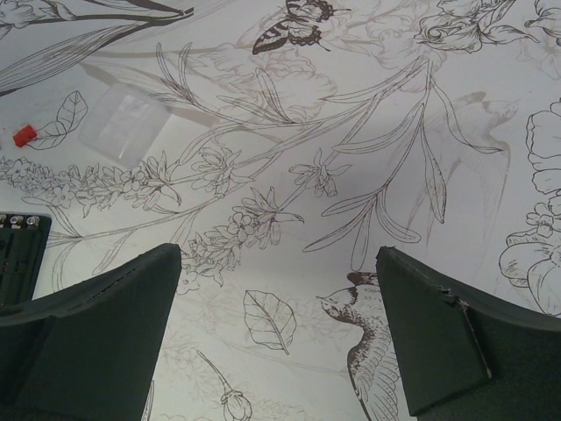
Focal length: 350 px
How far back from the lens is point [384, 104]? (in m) 0.270 m
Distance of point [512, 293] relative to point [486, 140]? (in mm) 110 mm
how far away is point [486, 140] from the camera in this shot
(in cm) 25.2 cm
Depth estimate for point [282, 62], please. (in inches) 11.5 in
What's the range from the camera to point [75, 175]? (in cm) 28.7 cm
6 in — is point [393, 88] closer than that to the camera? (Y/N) N
